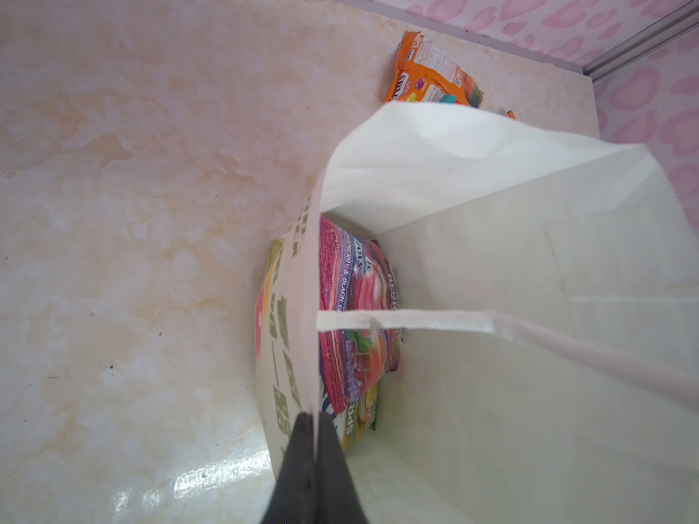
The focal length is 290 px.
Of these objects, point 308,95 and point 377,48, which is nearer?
point 308,95

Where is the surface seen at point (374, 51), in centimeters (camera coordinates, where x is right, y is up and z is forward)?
(3.1, 26.9, 40.6)

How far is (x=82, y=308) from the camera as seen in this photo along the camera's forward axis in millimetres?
235

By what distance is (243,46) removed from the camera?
32.2 cm

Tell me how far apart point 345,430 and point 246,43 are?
1.315 ft

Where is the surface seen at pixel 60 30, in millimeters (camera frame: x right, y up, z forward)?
(-270, 203, 242)

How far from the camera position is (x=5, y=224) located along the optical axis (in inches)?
8.42

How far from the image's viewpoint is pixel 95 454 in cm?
23.1

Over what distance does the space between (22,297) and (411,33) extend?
0.538m

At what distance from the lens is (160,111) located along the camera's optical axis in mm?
276

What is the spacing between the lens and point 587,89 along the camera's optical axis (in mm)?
643

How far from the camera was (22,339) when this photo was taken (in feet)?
0.701

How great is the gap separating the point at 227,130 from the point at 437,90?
0.288m

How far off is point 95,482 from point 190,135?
0.314 metres

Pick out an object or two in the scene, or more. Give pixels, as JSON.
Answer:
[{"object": "purple-pink snack packet", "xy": [356, 291]}]

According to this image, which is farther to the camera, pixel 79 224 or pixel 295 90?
pixel 295 90

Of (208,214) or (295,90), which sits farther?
(295,90)

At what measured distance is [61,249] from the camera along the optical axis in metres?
0.230
